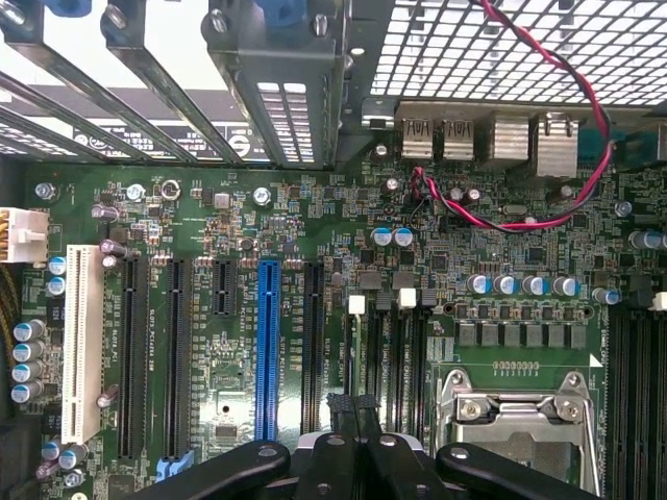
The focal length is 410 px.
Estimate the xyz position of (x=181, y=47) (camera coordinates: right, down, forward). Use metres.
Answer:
(-0.032, -0.045, 0.087)

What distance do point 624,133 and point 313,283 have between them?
0.512ft

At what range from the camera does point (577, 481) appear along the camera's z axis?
7.57 inches

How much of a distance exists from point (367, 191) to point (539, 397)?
0.412ft

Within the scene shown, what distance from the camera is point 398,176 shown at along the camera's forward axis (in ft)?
0.635

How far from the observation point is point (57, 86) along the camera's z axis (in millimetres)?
107

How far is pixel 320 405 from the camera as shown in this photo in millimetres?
191

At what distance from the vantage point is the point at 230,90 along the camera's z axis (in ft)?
0.337

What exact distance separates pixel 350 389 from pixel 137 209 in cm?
13.0

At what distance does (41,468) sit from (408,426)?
0.540 feet

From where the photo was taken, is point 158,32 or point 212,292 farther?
point 212,292

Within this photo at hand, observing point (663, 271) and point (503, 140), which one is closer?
point (503, 140)

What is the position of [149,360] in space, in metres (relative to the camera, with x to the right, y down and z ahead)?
(-0.085, 0.050, 0.190)

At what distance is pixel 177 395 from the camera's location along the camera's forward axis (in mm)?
185

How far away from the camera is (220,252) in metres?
0.192

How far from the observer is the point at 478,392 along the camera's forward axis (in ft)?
0.626

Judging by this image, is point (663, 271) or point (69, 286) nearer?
point (69, 286)

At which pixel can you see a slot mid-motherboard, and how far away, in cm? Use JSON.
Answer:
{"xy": [344, 223], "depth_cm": 19.4}
